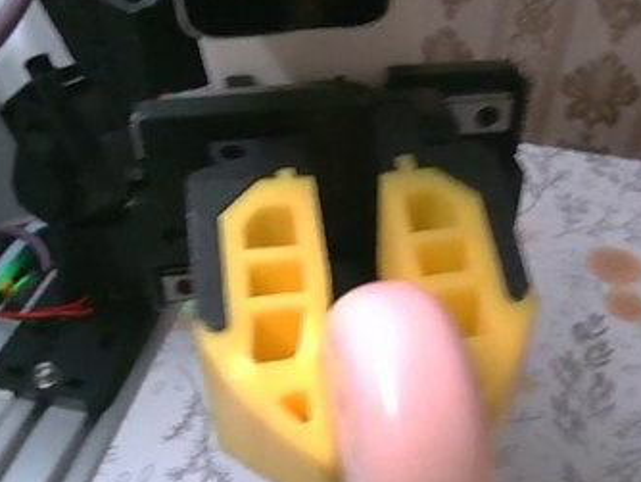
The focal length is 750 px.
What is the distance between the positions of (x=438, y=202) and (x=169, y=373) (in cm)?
29.9

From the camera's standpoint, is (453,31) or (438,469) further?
(453,31)

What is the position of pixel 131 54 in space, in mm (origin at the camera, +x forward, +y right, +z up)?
(282, -68, 67)

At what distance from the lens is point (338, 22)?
0.514ft

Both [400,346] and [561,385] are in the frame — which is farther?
[561,385]

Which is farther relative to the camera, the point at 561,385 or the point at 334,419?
the point at 561,385

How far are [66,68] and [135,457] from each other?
19.1cm

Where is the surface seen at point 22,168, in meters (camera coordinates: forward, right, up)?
(0.391, -0.150, 0.036)

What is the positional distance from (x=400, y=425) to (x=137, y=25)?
20.7cm

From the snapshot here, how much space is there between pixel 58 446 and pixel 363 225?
0.887ft

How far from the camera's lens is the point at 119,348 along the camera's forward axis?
42.5cm

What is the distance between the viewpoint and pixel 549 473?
0.374 metres

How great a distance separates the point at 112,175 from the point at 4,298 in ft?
0.461

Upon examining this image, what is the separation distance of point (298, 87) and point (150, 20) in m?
0.115

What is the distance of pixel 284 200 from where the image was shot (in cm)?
15.2

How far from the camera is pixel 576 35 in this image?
2.103 feet

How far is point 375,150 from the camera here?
6.56 inches

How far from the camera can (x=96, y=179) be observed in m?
0.381

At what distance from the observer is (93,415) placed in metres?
0.398

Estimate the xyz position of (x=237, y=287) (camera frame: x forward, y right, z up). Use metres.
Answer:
(0.142, -0.016, -0.009)

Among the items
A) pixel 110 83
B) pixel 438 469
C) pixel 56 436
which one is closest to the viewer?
pixel 438 469

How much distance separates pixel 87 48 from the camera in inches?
12.01

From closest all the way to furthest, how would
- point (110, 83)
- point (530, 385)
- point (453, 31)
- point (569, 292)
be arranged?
1. point (110, 83)
2. point (530, 385)
3. point (569, 292)
4. point (453, 31)
